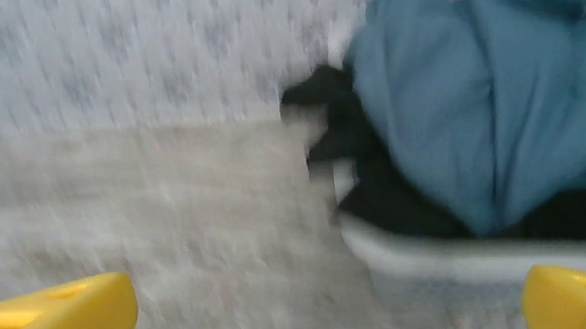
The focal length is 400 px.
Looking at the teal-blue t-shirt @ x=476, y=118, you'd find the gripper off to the left in this shot.
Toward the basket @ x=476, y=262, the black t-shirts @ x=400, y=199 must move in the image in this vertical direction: down.
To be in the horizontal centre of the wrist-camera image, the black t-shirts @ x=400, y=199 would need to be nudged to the left.
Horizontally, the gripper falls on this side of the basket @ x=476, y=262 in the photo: left
